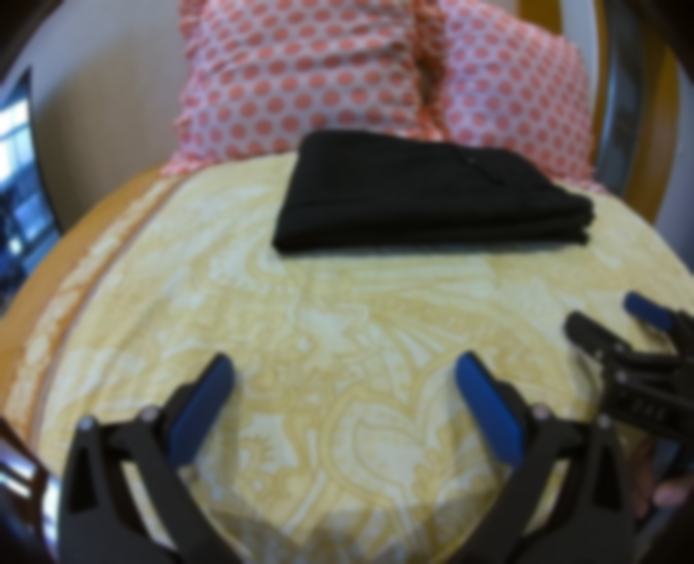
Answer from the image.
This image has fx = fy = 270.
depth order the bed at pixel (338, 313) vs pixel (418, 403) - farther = the bed at pixel (338, 313)
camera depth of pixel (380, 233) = 17.8 centimetres
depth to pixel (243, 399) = 10.4 centimetres
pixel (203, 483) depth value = 7.2 centimetres
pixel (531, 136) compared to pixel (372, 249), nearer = pixel (372, 249)
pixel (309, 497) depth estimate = 7.4 centimetres
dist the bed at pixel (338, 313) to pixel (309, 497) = 9.4 centimetres
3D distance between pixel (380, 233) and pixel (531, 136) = 44.1 centimetres
